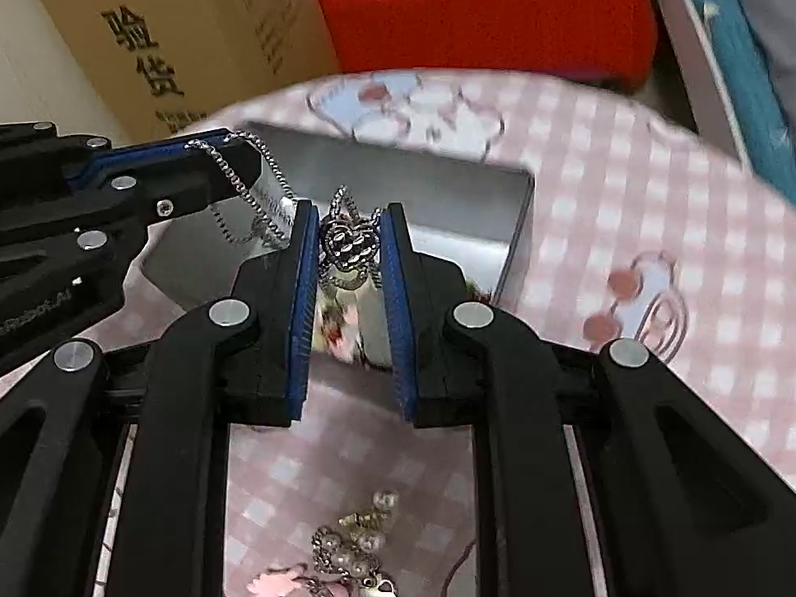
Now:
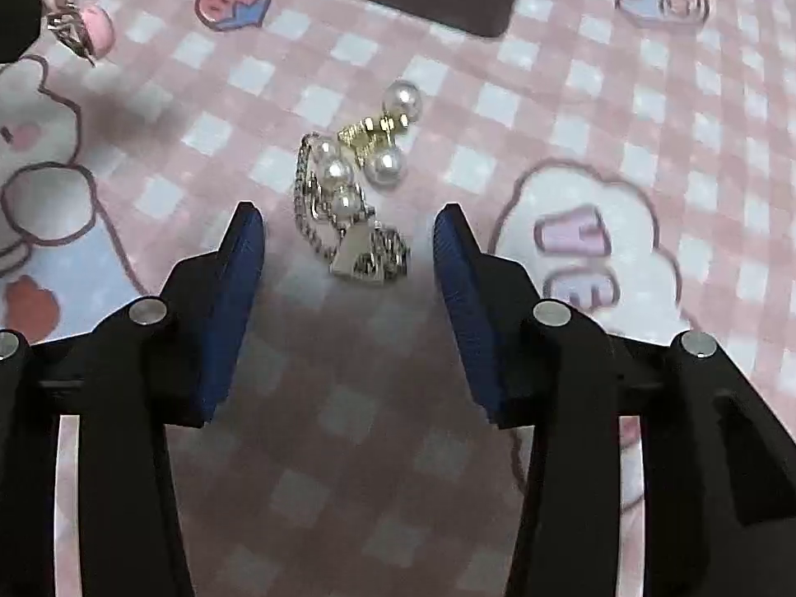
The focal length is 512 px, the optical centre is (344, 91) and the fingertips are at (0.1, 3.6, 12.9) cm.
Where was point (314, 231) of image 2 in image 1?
[326, 587]
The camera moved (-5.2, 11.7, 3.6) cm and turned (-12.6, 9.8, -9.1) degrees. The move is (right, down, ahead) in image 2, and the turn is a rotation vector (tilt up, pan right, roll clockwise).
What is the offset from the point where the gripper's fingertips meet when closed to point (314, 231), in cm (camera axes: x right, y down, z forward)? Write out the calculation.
In image 1: (326, 587)
Lens distortion: too large to triangulate
Estimated depth ≈ 12.5 cm
Right of the camera = (x − centre x) × depth ÷ focal length = (314 − 344) × 12.5 ÷ 512 = -0.7 cm
Down from the camera = (y − centre y) × depth ÷ focal length = (231 − 91) × 12.5 ÷ 512 = 3.4 cm
Offset = (right, down, depth) − fingertips = (-0.7, 3.4, 12.5) − (0.1, 3.6, 12.9) = (-0.8, -0.2, -0.4) cm
Would the fingertips close on that exact spot? yes
